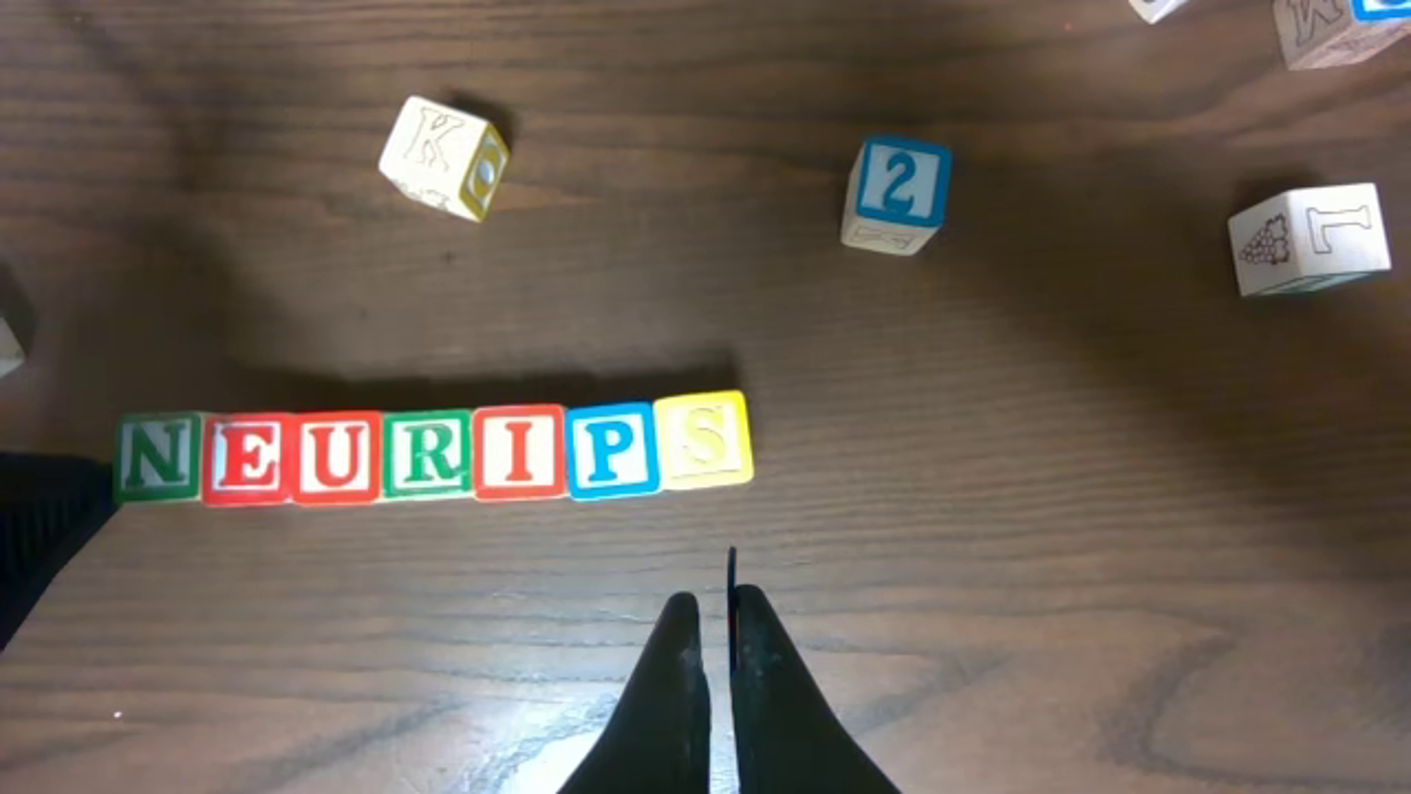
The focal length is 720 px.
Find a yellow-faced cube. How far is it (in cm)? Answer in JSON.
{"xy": [444, 164], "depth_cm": 24.5}
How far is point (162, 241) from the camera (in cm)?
27.5
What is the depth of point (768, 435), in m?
0.26
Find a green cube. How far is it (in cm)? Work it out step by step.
Location: (424, 437)
Endpoints: (384, 455), (470, 455)
Apparent size = 470 − 384 = 86 px
Actual size ≈ 2.8 cm
Distance from the camera = focal length × actual size ÷ apparent size = 720 × 2.8 ÷ 86 = 23.4 cm
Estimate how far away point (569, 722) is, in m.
0.25
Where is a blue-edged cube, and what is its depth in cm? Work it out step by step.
Location: (614, 470)
Endpoints: (608, 407), (616, 497)
Apparent size = √((616 − 608)² + (497 − 407)²) = 90 px
Actual size ≈ 2.9 cm
Distance from the camera = focal length × actual size ÷ apparent size = 720 × 2.9 ÷ 90 = 23.2 cm
